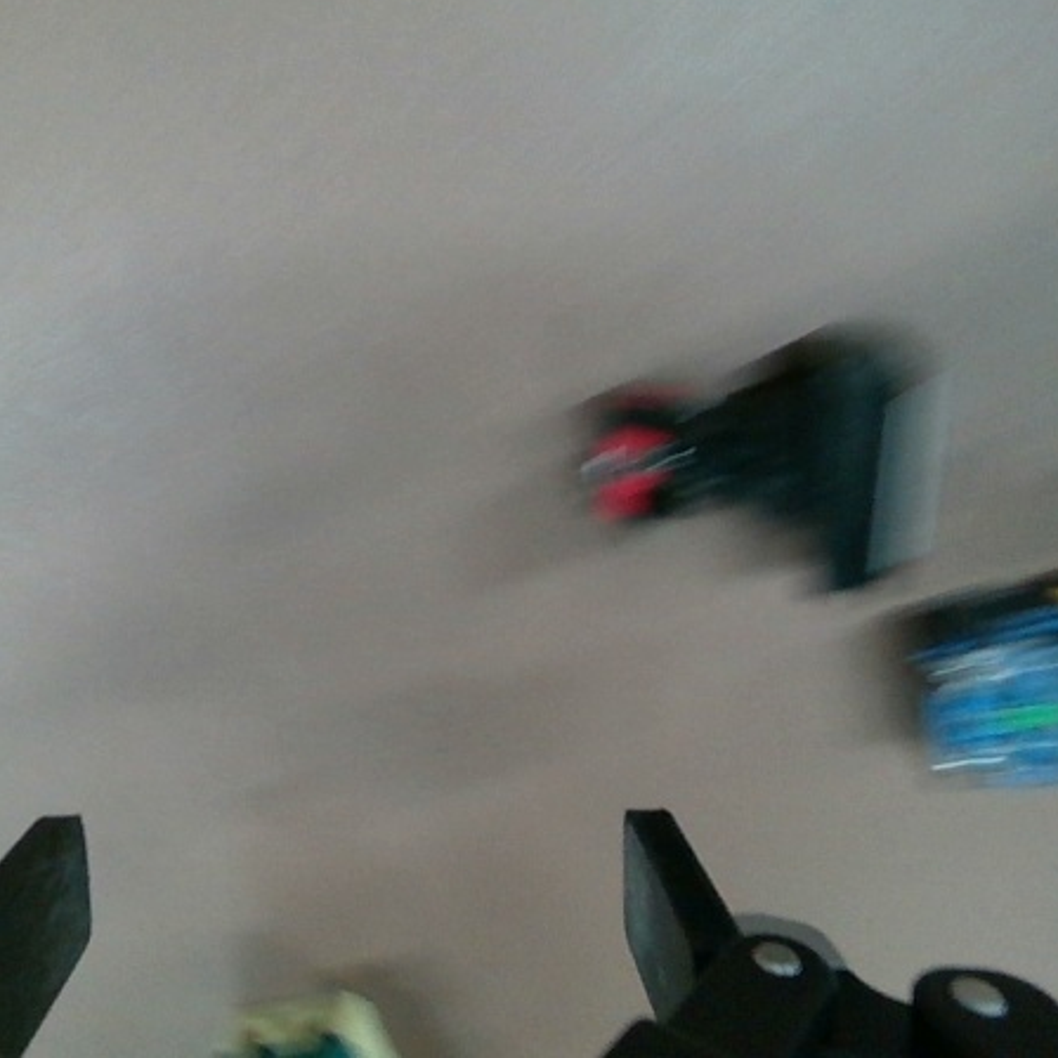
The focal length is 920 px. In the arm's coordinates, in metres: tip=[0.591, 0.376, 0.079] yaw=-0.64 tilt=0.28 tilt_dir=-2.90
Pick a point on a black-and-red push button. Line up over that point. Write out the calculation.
Black-and-red push button: at (766, 454)
Where the gripper would land: (425, 629)
Error right in the image ≈ 0.073 m
Error up in the image ≈ 0.057 m
Image right, in the arm's axes = (cos(yaw), sin(yaw)) = (cos(-0.64), sin(-0.64)) = (0.802, -0.597)
Image up, in the arm's axes = (-sin(yaw), cos(yaw)) = (0.597, 0.802)
Move = error right × image right + error up × image up = 0.073 × (0.802, -0.597) + 0.057 × (0.597, 0.802) = (0.093, 0.002) m
Goal = tip + move = (0.591, 0.376) + (0.093, 0.002) = (0.684, 0.378) m
Distance to move = √(0.093² + 0.002²) = 0.093 m
Lined up to begin with (within 0.02 m)? 0.093 ≥ 0.02, so no
